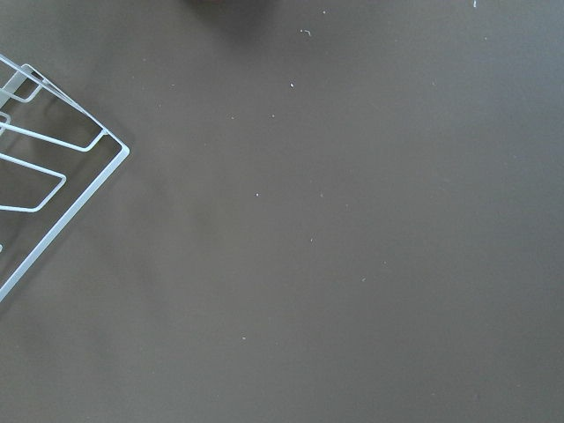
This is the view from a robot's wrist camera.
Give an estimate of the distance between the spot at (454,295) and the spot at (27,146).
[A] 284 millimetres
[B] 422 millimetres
[B]
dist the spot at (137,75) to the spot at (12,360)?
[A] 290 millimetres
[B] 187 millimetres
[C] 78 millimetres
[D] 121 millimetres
[A]
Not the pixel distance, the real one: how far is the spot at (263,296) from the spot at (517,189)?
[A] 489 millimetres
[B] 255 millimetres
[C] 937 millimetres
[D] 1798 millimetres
[B]
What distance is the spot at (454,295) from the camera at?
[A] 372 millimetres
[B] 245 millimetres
[A]
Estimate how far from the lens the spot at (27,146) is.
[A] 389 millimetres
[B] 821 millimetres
[A]
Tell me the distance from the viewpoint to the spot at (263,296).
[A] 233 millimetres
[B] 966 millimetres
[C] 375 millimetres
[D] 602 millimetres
[C]
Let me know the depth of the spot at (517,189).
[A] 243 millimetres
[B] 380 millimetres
[B]
